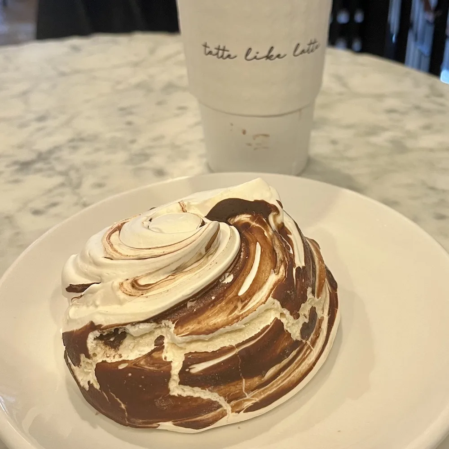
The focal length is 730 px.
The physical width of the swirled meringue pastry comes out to 4 in.
